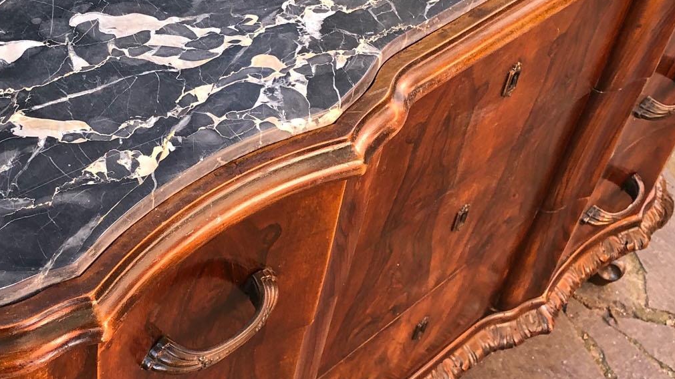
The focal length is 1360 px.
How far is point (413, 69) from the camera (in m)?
1.145
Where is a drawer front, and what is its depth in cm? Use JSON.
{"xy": [469, 165], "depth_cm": 137.8}
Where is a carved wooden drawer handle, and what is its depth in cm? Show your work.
Position in the image: (221, 351)
Edge pixels: (147, 370), (279, 290)
Apparent span = √((279 − 147)² + (370 − 290)²) = 154 px
True span ≈ 12.6 cm
Distance = focal length × true span ÷ apparent span = 1360 × 12.6 ÷ 154 = 111.3 cm
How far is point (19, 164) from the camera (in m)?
1.041
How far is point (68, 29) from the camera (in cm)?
114.4
